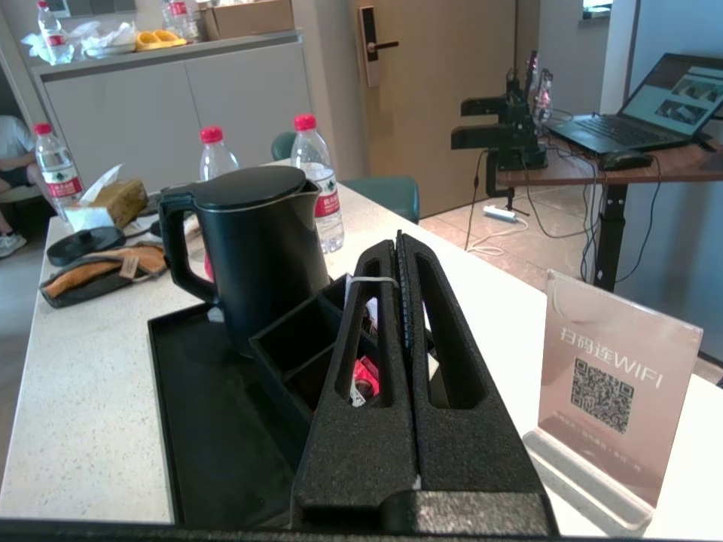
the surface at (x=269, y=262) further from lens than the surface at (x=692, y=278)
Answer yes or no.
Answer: no
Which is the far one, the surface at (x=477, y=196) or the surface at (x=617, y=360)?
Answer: the surface at (x=477, y=196)
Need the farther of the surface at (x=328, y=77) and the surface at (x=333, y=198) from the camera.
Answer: the surface at (x=328, y=77)
